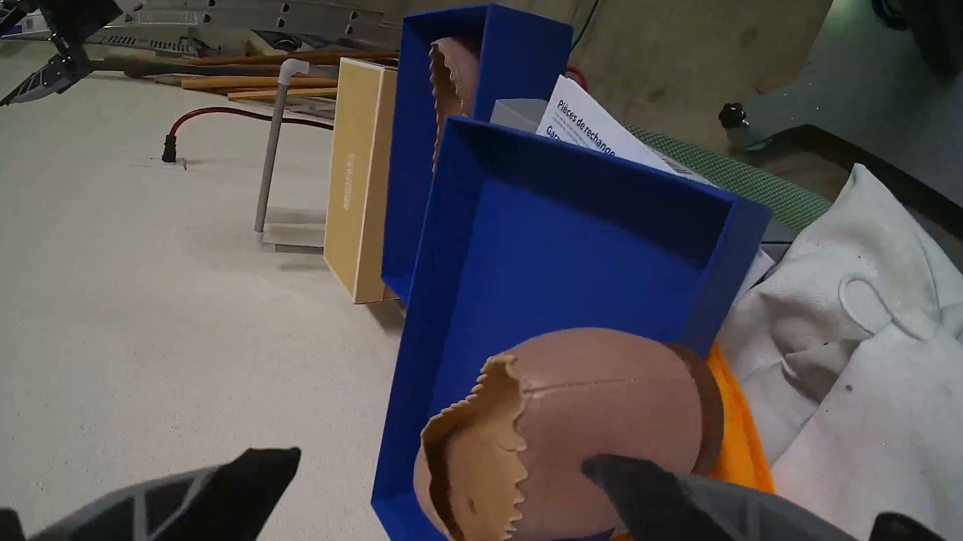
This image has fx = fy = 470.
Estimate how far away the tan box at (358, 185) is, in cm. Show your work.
Actual size ≈ 28.5 cm
Endpoints: (354, 302), (364, 61)
Apparent size = √((364 − 354)² + (302 − 61)²) = 241 px
Distance from the camera = focal length × actual size / apparent size = 470 × 28.5 / 241 = 55.6 cm
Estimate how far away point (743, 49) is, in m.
1.027
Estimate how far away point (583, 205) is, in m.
0.220
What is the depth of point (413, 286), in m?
0.301
